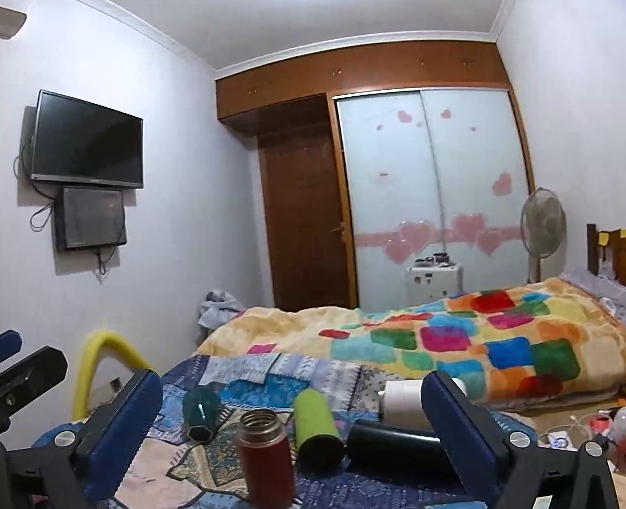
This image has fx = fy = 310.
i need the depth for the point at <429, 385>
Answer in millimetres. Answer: 105 mm
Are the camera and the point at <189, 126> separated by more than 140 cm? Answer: yes
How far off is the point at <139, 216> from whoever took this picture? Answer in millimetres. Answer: 1565 mm
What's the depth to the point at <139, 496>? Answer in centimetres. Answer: 26.6 cm
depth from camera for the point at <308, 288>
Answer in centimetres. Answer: 308.6 cm
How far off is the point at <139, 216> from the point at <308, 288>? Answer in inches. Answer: 73.9 in
